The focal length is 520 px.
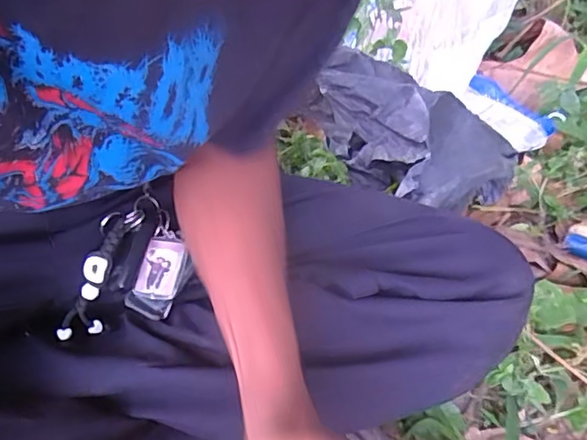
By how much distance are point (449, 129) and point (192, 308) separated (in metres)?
0.358

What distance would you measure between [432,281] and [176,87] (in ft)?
0.750

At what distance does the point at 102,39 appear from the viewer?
0.746ft

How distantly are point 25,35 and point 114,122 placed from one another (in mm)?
76

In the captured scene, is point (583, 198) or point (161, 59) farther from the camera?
point (583, 198)

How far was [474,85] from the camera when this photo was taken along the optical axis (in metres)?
0.855

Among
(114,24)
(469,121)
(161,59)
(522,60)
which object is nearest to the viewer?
(114,24)

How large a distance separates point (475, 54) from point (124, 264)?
0.701 meters

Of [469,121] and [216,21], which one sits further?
[469,121]

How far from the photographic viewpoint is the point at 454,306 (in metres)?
0.390

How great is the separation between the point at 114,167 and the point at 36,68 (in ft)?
0.363

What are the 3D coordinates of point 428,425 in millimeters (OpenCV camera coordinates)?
(128, 198, 512)

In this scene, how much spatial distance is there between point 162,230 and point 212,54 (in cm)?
19.3

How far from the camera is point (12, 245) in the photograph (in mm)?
378

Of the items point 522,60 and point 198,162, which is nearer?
point 198,162

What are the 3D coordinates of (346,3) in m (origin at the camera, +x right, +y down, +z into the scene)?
(0.030, -0.128, 0.319)

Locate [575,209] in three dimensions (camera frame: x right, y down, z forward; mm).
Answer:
(383, -13, 762)

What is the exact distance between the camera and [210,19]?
0.870 feet

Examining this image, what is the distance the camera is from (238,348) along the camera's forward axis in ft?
1.065

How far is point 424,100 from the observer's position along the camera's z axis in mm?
595

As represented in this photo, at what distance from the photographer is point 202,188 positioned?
383 millimetres

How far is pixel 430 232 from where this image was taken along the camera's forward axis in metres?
0.426

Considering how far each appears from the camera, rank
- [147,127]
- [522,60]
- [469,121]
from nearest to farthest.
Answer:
1. [147,127]
2. [469,121]
3. [522,60]
